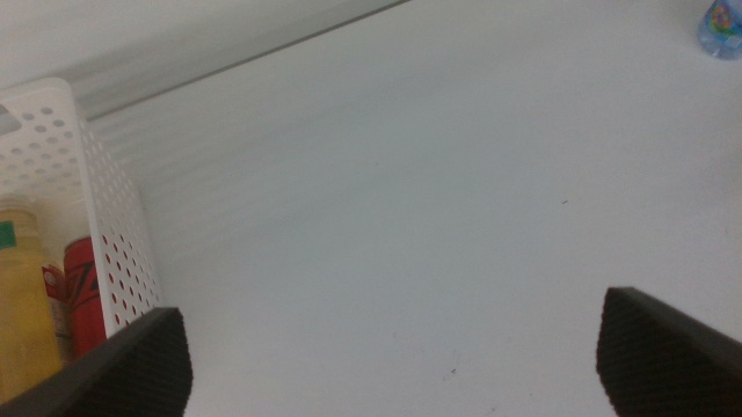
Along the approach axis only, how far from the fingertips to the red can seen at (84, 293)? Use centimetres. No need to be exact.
~26 cm.
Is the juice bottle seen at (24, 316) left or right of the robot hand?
Left.
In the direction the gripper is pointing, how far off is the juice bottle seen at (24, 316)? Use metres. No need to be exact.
~0.25 m.
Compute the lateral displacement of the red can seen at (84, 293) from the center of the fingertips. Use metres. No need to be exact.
0.23 m left.
